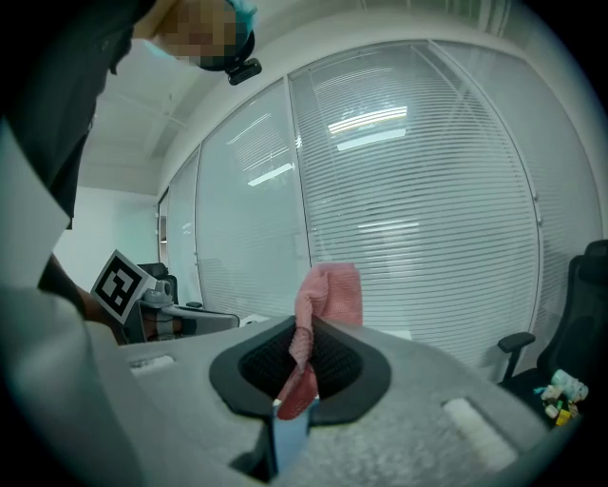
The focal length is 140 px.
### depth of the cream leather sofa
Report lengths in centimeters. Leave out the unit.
no cream leather sofa visible

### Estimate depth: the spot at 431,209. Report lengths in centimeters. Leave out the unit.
43.6

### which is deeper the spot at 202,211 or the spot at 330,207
spot at 202,211

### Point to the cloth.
332,296

